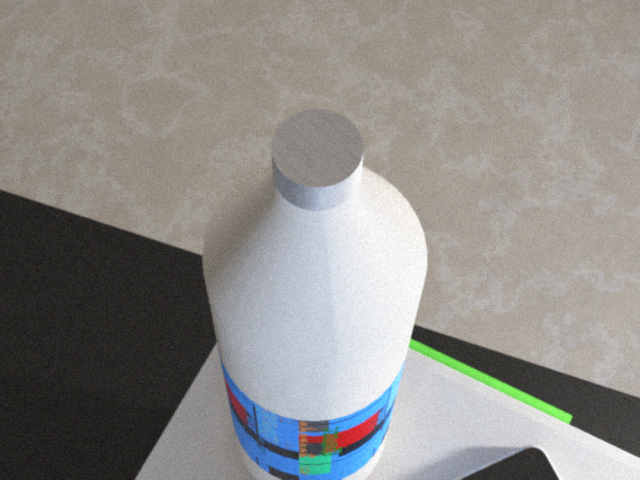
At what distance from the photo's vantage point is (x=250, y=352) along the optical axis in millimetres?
410

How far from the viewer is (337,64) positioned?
1983mm

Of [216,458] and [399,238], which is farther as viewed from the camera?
[216,458]

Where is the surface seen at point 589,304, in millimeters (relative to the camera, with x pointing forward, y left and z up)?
(1770, -450, -108)

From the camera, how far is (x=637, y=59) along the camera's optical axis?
199.8cm

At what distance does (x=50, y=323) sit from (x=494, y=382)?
18.81 inches

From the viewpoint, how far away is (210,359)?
0.639 meters

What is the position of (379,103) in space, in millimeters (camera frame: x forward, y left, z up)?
(1945, -109, 251)

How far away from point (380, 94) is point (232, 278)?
1.594 m

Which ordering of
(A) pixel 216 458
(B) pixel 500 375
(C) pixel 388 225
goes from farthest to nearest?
(B) pixel 500 375 → (A) pixel 216 458 → (C) pixel 388 225

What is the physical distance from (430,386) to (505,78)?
142.3 cm

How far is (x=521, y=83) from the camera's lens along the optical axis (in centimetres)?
196.9

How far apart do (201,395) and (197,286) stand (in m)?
0.411

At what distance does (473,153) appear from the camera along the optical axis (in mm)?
1899

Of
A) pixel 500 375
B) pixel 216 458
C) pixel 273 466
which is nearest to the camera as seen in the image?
pixel 273 466

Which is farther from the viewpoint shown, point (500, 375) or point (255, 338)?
point (500, 375)

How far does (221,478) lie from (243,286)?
252mm

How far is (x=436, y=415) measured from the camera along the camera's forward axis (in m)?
0.626

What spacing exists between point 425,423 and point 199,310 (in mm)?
439

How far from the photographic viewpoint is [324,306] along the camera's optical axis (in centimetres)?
38.0

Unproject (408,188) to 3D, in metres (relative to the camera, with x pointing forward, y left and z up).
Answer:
(1.865, -0.156, 0.091)

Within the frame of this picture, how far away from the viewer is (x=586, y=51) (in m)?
2.005

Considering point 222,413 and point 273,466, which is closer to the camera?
point 273,466
